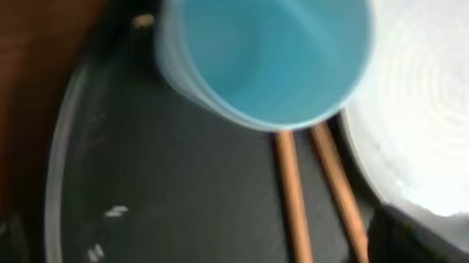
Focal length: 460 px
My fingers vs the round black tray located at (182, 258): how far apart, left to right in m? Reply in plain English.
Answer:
The lateral move that lines the hand up with the round black tray located at (182, 258) is 0.009 metres left.
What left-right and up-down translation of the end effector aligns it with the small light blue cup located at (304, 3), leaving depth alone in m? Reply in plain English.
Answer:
The lateral and vertical move bringing the gripper in line with the small light blue cup located at (304, 3) is 0.042 metres right and 0.015 metres up.
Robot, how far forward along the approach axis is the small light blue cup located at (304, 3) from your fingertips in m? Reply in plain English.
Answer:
To be level with the small light blue cup located at (304, 3), the gripper must still advance 0.106 metres.
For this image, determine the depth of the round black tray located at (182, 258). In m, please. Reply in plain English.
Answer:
From the viewpoint of this photo, the round black tray located at (182, 258) is 0.229 metres away.
